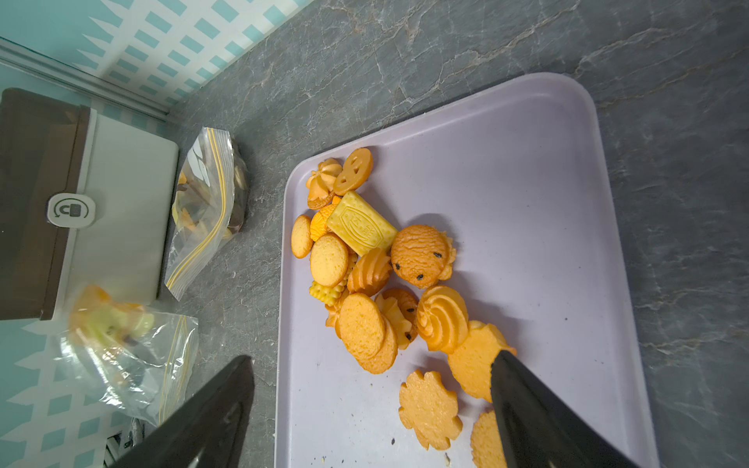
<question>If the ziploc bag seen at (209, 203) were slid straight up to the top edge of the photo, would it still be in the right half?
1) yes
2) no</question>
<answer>2</answer>
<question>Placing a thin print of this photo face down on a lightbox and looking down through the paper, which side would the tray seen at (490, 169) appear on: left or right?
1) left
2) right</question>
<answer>1</answer>
